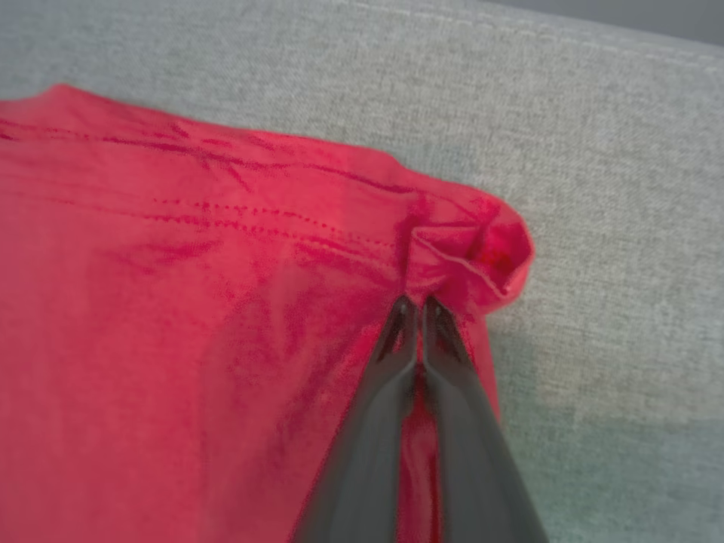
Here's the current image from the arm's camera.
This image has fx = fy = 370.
### So is the garment near 148,301 further from the camera than 3 inches, would you say?
Yes.

### So is the point at 102,403 further from the camera than 2 inches, would you say?
Yes.

### So is the point at 323,154 further from the camera than 9 inches, would you say?
No.

### So is the point at 185,415 further from the camera than 8 inches, would you say?
No.

### So is the point at 172,333 further from the camera than 11 inches, would you say?
No.

